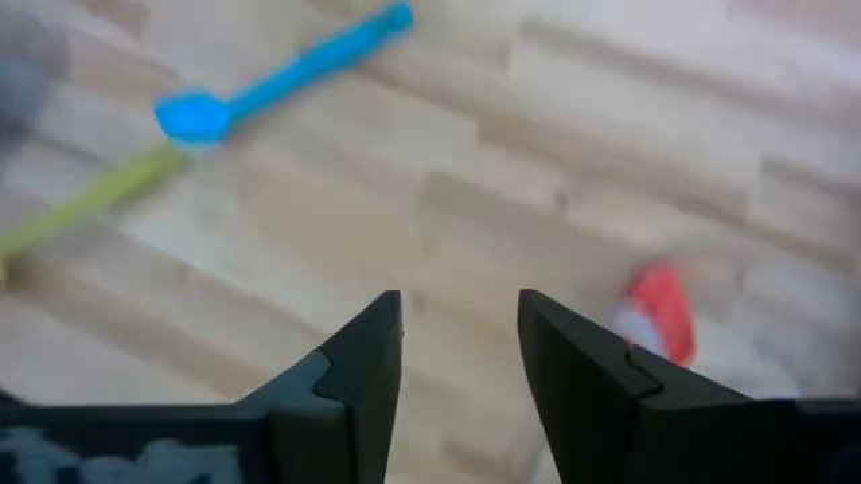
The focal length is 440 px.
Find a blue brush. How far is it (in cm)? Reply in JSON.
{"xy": [198, 118], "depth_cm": 30.1}
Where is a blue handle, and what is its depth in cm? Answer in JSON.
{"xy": [354, 45], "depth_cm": 32.1}
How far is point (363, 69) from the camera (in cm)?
32.5
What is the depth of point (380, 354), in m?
0.074
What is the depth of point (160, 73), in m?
0.346
